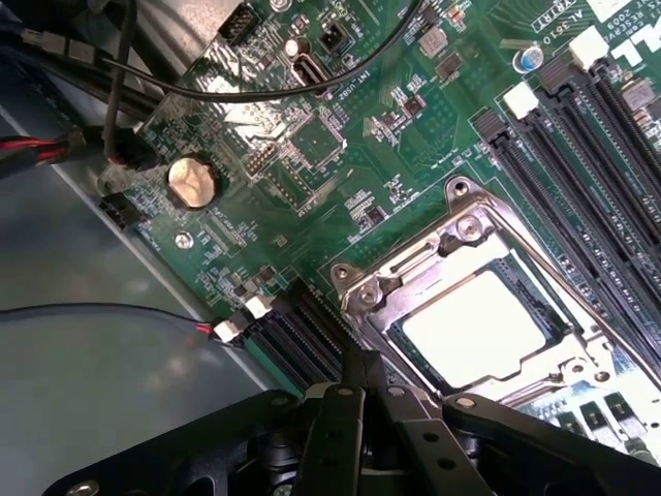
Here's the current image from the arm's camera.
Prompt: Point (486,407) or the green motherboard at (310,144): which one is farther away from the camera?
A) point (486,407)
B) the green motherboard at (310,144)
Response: B

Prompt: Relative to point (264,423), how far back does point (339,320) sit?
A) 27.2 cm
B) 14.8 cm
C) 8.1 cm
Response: C

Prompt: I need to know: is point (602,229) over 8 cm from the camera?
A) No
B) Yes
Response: B

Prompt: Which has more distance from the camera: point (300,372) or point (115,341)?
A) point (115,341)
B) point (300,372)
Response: B

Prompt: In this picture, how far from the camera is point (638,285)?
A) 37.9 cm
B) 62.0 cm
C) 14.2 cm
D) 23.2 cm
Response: C

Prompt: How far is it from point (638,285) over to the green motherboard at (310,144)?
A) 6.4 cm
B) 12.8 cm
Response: B

